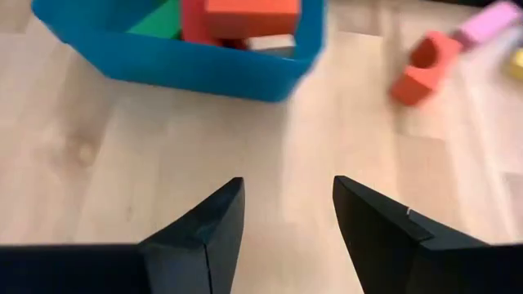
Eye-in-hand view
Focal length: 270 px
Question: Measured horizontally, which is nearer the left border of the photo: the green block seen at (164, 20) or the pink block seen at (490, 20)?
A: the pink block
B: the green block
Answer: B

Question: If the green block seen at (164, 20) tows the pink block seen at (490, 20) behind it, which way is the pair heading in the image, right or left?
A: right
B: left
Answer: B

